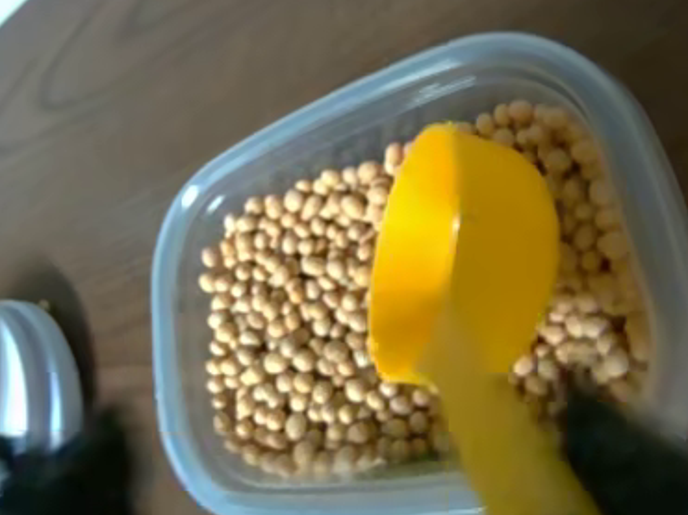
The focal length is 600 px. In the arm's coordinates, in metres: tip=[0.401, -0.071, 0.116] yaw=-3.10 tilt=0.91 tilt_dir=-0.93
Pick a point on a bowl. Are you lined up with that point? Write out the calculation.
Bowl: at (407, 502)
Where the gripper would land if lowered straight down: (559, 427)
Error right in the image: about -0.017 m
Error up in the image: about -0.015 m
Image right, in the arm's axes = (cos(yaw), sin(yaw)) = (cos(-3.10), sin(-3.10)) = (-0.999, -0.042)
Image up, in the arm's axes = (-sin(yaw), cos(yaw)) = (0.042, -0.999)
Move = error right * image right + error up * image up = -0.017 * (-0.999, -0.042) + (-0.015) * (0.042, -0.999) = (0.016, 0.016) m
Goal = tip + move = (0.401, -0.071) + (0.016, 0.016) = (0.417, -0.055) m
Distance to move = sqrt(0.016^2 + 0.016^2) = 0.023 m
Lined up (within 0.02 m)? 0.023 >= 0.02, so no
